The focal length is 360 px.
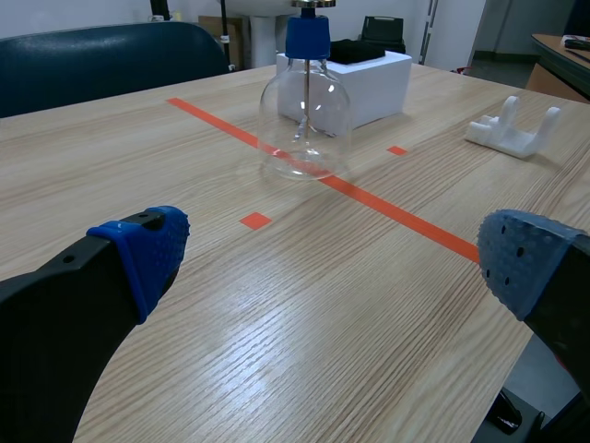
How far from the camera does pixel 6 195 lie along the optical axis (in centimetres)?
33.1

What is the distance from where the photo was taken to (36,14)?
1.176 meters

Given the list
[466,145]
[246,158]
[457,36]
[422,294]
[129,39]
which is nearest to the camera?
[422,294]

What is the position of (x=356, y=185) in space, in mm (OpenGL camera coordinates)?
(58, 42, -367)

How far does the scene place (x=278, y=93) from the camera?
0.323 meters

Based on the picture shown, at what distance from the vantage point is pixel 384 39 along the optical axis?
8.000ft

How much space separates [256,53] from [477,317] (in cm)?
261.1

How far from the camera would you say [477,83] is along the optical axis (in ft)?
2.284

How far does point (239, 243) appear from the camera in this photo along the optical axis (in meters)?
0.290

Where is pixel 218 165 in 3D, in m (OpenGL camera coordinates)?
(-0.086, 0.067, -0.390)

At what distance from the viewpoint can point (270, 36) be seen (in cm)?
248.6

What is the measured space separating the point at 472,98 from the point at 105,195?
1.930 ft

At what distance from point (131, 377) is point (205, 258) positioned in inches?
3.92

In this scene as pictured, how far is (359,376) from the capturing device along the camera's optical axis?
0.203m

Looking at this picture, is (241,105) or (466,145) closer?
(466,145)

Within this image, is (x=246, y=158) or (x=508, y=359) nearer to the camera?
(x=508, y=359)

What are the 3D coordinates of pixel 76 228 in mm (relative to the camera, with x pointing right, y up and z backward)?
(-183, 0, -297)

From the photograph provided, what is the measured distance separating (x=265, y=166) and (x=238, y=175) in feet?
0.110

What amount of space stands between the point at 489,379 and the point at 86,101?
667mm

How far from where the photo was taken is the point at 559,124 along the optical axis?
537mm

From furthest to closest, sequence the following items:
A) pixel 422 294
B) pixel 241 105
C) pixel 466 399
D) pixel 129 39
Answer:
pixel 129 39
pixel 241 105
pixel 422 294
pixel 466 399

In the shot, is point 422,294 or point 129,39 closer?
point 422,294

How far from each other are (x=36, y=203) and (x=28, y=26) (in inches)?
47.37
